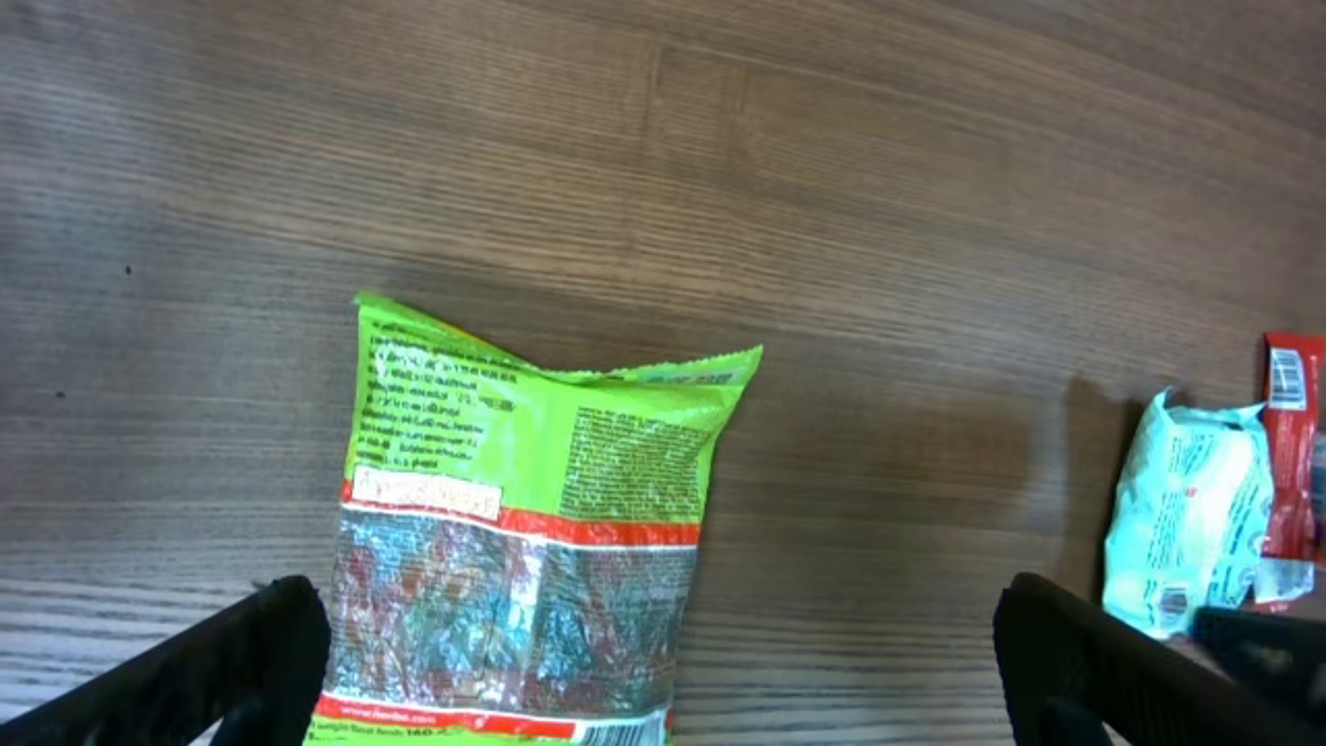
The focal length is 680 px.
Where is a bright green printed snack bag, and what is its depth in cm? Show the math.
Pixel: (539, 539)
Endpoints: (339, 519), (695, 559)
Size in the image = √((695 - 339)² + (559 - 519)²) = 358 px
Actual size ≈ 12.7 cm
Depth = focal length × actual size / size in the image = 680 × 12.7 / 358 = 24.1 cm
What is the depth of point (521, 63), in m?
0.25
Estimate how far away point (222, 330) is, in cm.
22.6
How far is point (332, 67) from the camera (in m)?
0.23
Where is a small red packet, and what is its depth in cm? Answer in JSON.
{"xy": [1295, 413], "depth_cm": 36.2}
